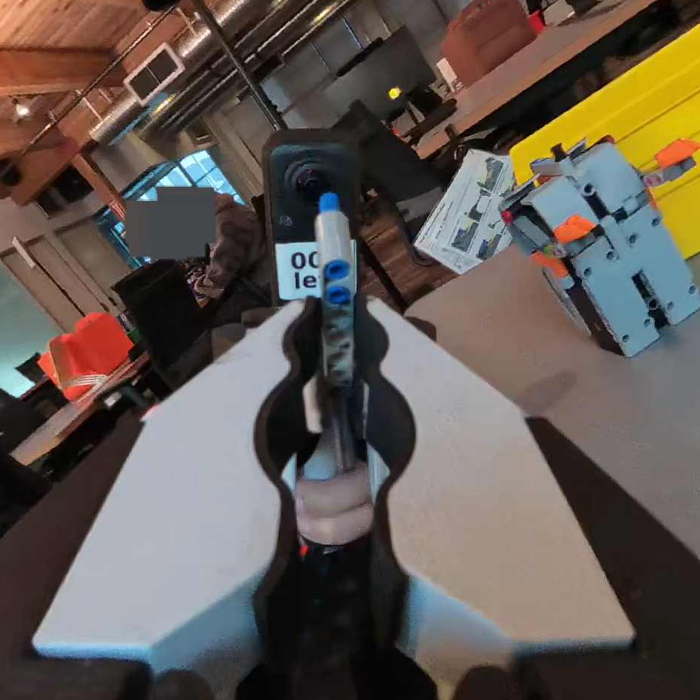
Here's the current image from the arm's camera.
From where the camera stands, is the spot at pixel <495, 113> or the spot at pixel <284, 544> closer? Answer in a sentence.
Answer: Between the spot at pixel <495, 113> and the spot at pixel <284, 544>, the lens is nearest to the spot at pixel <284, 544>.
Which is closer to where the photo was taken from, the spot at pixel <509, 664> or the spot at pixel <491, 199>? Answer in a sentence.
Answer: Of the two, the spot at pixel <509, 664> and the spot at pixel <491, 199>, the one nearest the camera is the spot at pixel <509, 664>.
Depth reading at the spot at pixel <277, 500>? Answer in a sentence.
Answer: The distance between the lens and the spot at pixel <277, 500> is 8.0 centimetres.
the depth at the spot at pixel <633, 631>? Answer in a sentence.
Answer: From the lens, the spot at pixel <633, 631> is about 6.5 centimetres away.
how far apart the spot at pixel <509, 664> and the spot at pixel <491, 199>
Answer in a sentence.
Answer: The straight-line distance between the spot at pixel <509, 664> and the spot at pixel <491, 199> is 165.4 centimetres.
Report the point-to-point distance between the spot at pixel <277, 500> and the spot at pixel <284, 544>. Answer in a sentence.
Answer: The spot at pixel <284, 544> lies at a distance from the spot at pixel <277, 500> of about 0.7 centimetres.
